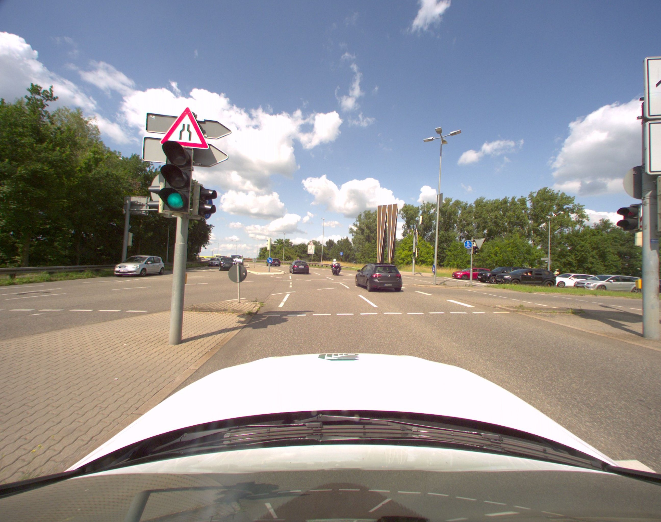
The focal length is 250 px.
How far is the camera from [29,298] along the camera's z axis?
27.7 feet

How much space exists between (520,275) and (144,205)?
32.2 metres

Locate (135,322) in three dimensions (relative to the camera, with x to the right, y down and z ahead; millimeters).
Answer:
(-4425, 1382, 5486)

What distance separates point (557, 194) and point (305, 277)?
84468 mm

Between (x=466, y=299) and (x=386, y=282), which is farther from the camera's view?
(x=386, y=282)

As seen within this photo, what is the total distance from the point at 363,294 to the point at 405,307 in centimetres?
336

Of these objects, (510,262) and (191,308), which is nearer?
(191,308)

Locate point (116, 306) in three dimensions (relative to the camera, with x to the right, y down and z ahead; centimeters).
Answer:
(-653, 138, 740)

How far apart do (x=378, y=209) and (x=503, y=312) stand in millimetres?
41015

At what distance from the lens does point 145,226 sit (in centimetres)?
2939

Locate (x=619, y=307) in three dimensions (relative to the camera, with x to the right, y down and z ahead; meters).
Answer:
(11.76, 1.95, 10.22)

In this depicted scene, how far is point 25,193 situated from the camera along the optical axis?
14764 millimetres

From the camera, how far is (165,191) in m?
4.37

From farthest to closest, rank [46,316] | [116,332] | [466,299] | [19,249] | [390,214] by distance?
[390,214] > [19,249] > [466,299] > [46,316] > [116,332]

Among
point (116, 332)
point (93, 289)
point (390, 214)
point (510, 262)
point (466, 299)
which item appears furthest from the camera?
point (510, 262)

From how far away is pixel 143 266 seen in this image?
18.3 metres

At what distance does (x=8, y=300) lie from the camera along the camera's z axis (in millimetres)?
7933

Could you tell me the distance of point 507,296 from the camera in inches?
480

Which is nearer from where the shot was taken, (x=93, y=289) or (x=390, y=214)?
(x=93, y=289)

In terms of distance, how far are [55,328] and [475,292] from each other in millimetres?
15751

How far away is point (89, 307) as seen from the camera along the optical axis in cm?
713

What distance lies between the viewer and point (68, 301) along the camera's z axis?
8.02 metres

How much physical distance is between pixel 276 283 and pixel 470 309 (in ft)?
37.7
